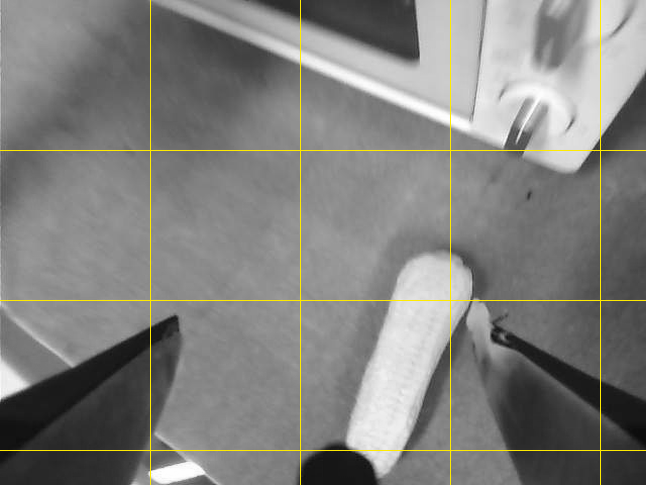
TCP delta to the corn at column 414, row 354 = 0.05 m to the right, then 0.08 m down, then 0.11 m forward
